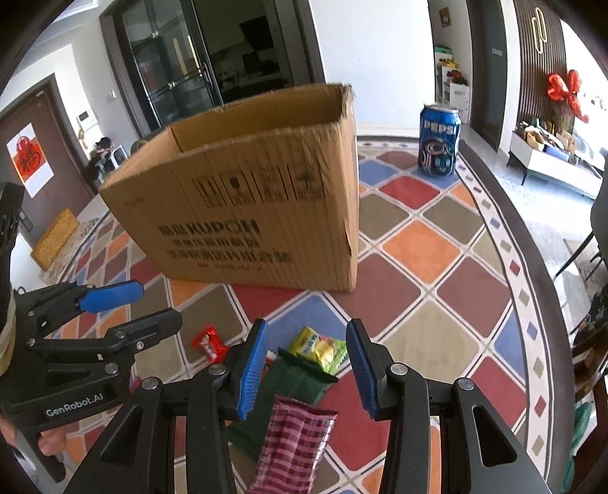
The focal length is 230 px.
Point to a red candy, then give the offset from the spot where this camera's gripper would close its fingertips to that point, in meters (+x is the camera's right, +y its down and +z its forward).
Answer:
(208, 341), offset (-0.086, 0.032, 0.052)

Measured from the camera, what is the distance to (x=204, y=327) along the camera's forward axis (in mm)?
211

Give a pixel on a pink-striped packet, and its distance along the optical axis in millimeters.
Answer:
(296, 440), 120 millimeters

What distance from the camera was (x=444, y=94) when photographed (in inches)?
89.45

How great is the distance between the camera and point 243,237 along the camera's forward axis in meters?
0.17

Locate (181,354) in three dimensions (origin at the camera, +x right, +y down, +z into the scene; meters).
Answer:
(-0.125, 0.091, 0.194)

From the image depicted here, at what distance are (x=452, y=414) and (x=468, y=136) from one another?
3.13m

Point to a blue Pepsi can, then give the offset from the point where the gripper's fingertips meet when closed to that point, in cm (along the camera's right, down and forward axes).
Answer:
(439,140), offset (18.1, -20.4, 12.6)

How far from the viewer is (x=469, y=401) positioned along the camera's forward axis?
52mm

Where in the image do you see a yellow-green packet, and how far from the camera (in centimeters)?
[319,347], 16.7 centimeters

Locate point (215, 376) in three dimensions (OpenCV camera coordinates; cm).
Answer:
(-3.1, 3.8, 6.7)

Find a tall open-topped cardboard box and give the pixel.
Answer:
(247, 205)

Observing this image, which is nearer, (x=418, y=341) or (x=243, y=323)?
(x=418, y=341)

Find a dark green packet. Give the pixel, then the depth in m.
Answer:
(300, 380), 0.154 m

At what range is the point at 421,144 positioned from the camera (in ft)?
0.94

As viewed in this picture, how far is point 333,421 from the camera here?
0.13 metres

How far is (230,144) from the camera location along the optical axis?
4.17 inches

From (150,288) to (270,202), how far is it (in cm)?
23.8

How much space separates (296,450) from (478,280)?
21.5cm

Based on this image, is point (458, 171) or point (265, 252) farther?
point (458, 171)

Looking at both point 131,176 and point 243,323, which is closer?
point 131,176

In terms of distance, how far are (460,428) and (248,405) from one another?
0.07m

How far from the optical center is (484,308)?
16.7 cm
